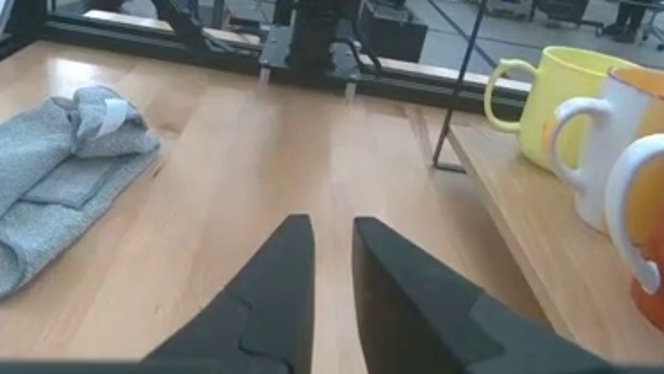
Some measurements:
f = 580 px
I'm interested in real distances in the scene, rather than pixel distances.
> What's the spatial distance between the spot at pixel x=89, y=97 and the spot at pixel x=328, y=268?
About 21.8 cm
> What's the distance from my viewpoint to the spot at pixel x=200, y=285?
About 35.6 cm
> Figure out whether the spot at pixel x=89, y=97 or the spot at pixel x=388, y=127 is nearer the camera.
The spot at pixel x=89, y=97
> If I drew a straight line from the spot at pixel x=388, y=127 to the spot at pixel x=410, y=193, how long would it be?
About 15.7 cm
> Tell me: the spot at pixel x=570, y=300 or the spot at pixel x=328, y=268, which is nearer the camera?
The spot at pixel x=570, y=300
